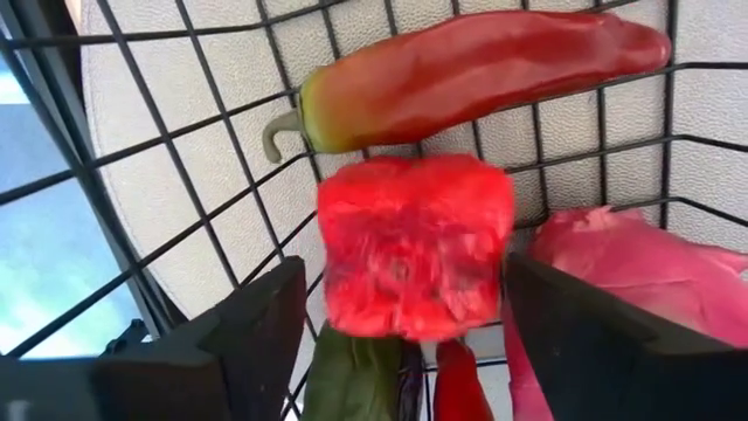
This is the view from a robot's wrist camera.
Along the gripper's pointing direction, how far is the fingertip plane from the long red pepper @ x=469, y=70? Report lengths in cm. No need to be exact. Around 4 cm to go.
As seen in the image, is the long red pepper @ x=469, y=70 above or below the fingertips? The long red pepper @ x=469, y=70 appears above the fingertips in the image.
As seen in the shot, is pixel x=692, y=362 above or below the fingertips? Pixel x=692, y=362 appears below the fingertips in the shot.
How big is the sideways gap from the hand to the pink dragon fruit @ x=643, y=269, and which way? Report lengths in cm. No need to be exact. Estimate: 7 cm to the right.
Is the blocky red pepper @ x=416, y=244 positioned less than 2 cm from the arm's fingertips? yes
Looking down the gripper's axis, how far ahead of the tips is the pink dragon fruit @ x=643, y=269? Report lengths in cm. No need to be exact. Approx. 1 cm.
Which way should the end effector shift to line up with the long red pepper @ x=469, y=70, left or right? I'd say right.
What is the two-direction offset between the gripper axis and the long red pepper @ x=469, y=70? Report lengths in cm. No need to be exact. You'd move 2 cm to the right and 6 cm up.
